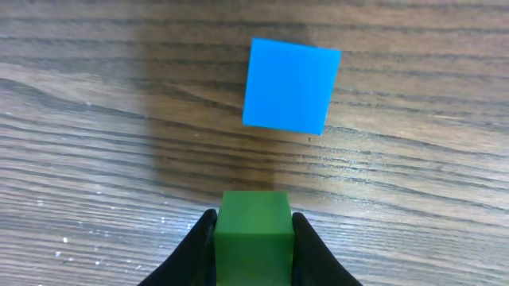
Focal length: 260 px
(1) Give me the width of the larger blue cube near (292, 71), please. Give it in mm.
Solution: ~26 mm
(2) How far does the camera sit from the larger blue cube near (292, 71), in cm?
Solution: ~7.9 cm
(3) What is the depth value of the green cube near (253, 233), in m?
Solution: ~0.080 m
